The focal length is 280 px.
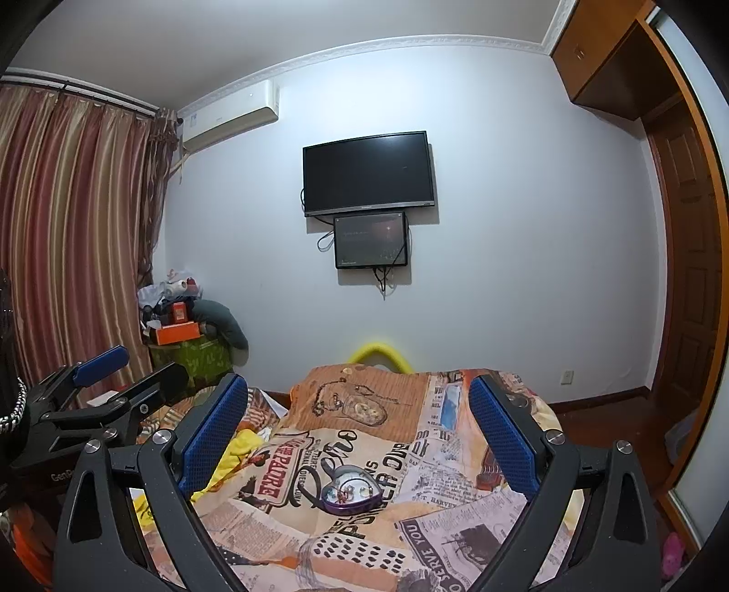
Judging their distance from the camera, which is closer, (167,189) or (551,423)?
(551,423)

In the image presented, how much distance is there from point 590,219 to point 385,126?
138.5cm

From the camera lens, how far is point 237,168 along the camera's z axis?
1.73 metres

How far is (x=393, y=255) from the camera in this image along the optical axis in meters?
1.47

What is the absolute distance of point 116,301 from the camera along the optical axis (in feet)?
4.57

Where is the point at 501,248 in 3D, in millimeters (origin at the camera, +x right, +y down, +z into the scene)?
(809, -289, 1393)

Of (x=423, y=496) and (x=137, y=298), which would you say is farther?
(x=137, y=298)

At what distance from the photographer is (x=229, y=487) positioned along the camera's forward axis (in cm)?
42.0

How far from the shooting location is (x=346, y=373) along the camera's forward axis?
3.106 ft

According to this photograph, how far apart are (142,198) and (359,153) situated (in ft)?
5.64

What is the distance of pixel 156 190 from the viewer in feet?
5.74

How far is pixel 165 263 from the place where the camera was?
1.98 meters

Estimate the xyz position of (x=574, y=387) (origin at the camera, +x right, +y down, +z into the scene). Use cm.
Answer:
(143.4, 56.3, 136.1)

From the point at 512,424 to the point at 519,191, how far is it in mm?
1646

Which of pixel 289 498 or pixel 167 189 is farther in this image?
pixel 167 189

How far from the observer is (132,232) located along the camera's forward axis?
1568 mm

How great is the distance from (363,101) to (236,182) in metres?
1.02

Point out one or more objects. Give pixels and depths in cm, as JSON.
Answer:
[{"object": "yellow cloth", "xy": [242, 444], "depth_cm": 68.0}]
